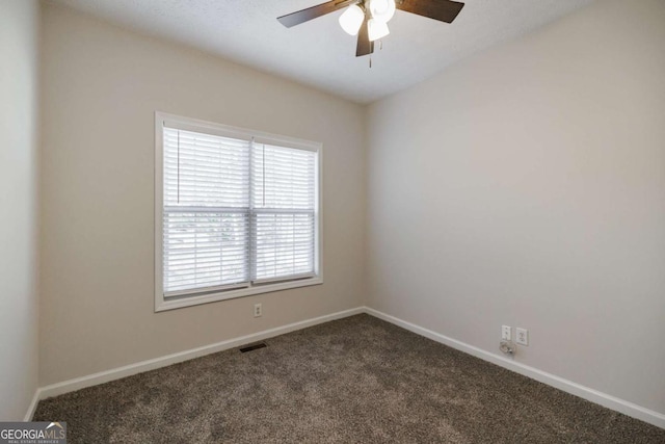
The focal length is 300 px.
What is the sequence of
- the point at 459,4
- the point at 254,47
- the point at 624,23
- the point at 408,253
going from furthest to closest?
the point at 408,253 > the point at 254,47 > the point at 624,23 > the point at 459,4

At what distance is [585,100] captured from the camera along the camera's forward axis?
200cm

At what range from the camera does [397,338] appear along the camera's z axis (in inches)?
118

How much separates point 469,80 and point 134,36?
2.81 metres

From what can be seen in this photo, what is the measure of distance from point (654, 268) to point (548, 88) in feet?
4.48

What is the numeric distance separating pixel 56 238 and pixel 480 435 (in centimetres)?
296

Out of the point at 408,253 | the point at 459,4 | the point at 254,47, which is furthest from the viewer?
the point at 408,253

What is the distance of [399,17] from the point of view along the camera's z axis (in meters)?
2.13

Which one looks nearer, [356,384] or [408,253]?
[356,384]

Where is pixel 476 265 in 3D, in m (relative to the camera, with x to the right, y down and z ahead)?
(1.29, 0.39, 2.64)

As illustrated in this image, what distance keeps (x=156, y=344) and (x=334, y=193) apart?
2.27m

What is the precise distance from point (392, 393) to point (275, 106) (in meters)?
2.76

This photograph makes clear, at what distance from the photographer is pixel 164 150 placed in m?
2.45

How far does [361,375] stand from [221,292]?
1427 millimetres

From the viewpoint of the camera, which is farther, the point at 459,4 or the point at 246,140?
the point at 246,140

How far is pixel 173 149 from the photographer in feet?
8.16

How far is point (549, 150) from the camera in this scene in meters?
2.17

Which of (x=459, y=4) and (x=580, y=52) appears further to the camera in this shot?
(x=580, y=52)

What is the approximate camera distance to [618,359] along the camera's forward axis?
1887mm

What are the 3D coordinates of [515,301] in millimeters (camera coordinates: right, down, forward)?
(1474, 635, 2375)

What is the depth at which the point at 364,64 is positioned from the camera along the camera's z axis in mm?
2771

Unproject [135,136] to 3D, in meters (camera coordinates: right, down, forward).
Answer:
(-1.53, -0.66, 2.30)

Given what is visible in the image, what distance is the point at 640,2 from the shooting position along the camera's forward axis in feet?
5.87
